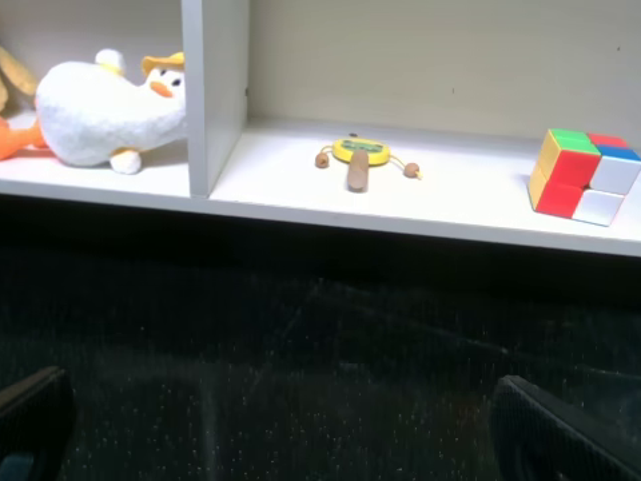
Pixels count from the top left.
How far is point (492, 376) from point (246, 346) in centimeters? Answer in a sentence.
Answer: In the real scene, point (492, 376) and point (246, 346) are separated by 17.3 cm, point to point.
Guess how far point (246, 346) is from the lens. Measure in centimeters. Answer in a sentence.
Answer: Measured from the camera, point (246, 346) is 30.9 cm away.
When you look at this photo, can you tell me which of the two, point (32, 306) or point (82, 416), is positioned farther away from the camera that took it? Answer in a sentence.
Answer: Measured from the camera, the farther of point (32, 306) and point (82, 416) is point (32, 306).
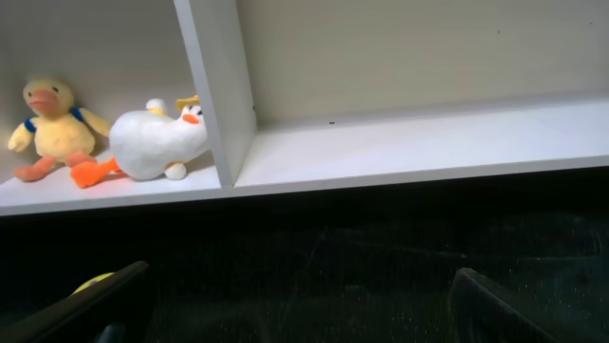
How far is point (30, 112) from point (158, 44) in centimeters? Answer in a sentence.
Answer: In the real scene, point (30, 112) and point (158, 44) are separated by 19.5 cm, point to point.
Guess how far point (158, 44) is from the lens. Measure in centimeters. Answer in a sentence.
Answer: Measured from the camera, point (158, 44) is 40.7 cm away.
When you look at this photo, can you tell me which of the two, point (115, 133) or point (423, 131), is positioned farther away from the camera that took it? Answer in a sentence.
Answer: Measured from the camera, the farther of point (115, 133) and point (423, 131) is point (423, 131).
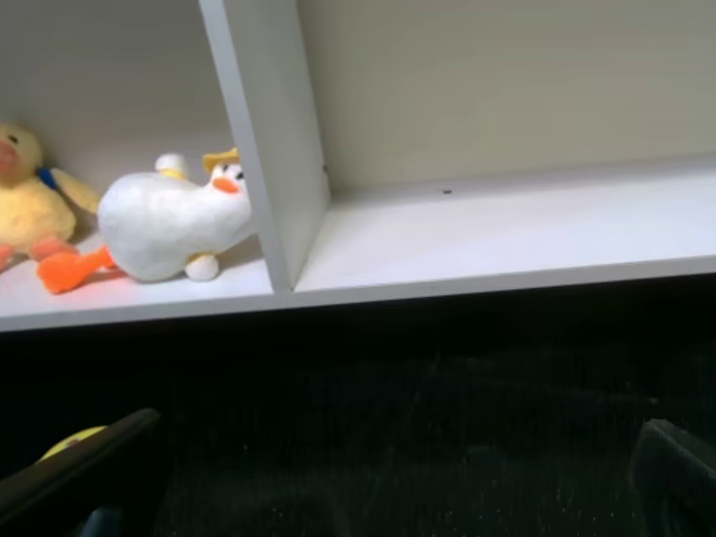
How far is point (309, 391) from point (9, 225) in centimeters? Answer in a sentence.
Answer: In the real scene, point (309, 391) and point (9, 225) are separated by 28.4 cm, point to point.
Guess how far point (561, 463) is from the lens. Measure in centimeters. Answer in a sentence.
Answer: Measured from the camera, point (561, 463) is 27.2 cm away.
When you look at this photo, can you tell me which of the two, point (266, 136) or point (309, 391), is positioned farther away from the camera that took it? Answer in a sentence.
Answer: Measured from the camera, the farther of point (266, 136) and point (309, 391) is point (309, 391).
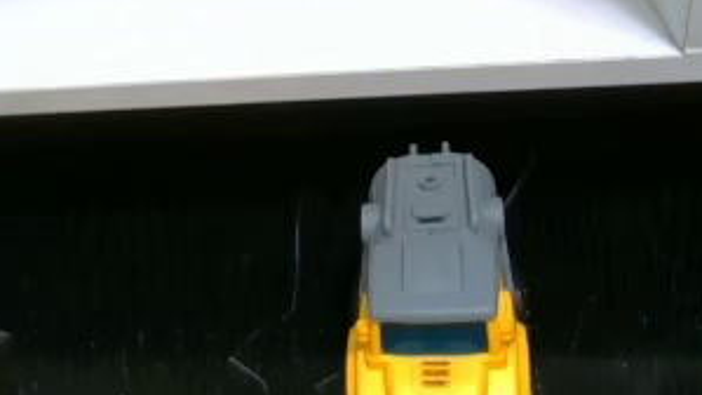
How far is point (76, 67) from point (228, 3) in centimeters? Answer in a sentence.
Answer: In the real scene, point (76, 67) and point (228, 3) are separated by 8.1 cm, point to point.
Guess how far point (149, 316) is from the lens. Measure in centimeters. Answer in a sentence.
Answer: Measured from the camera, point (149, 316) is 32.9 cm away.
